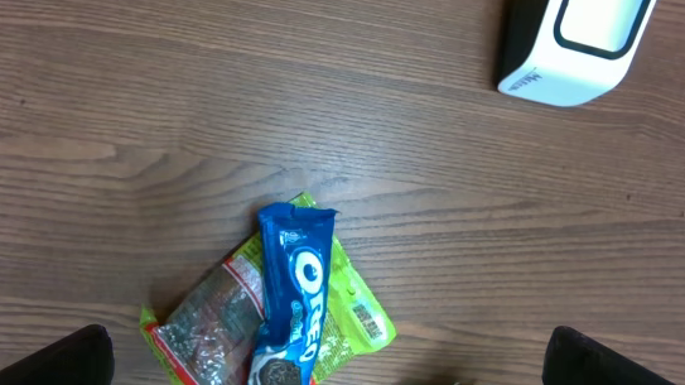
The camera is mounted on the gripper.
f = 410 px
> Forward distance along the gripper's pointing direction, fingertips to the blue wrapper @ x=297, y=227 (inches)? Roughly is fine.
Around 7 in.
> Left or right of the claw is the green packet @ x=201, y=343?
Left.
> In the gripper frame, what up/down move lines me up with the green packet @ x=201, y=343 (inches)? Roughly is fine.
6 in down.
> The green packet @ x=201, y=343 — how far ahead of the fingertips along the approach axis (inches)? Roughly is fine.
Around 6 in.
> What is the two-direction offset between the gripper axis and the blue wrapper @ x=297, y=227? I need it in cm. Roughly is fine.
2 cm to the left, 7 cm down.
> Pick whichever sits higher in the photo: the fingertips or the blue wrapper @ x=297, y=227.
The blue wrapper @ x=297, y=227.
